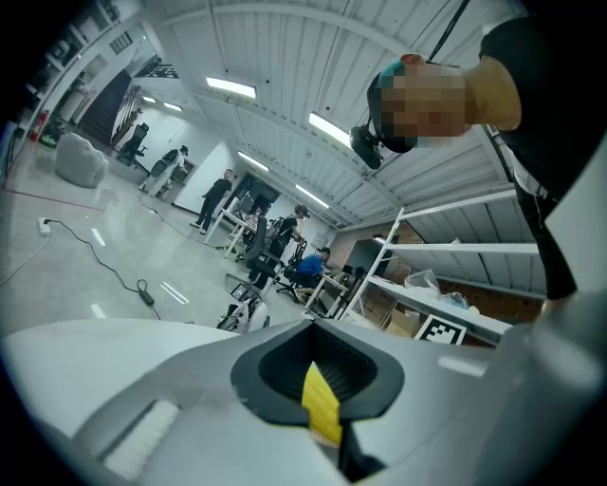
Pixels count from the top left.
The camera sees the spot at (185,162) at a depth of 275.1cm.
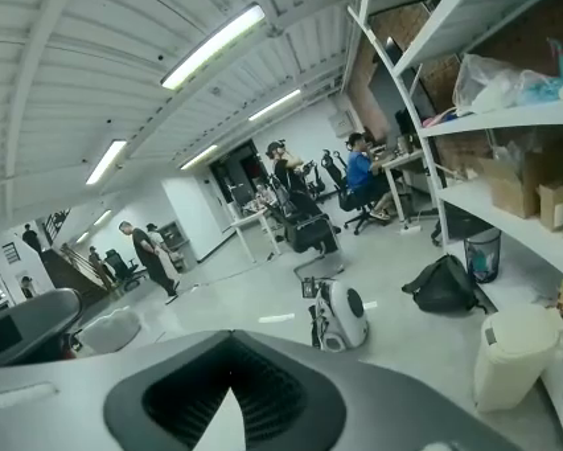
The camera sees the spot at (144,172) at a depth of 395.5cm.
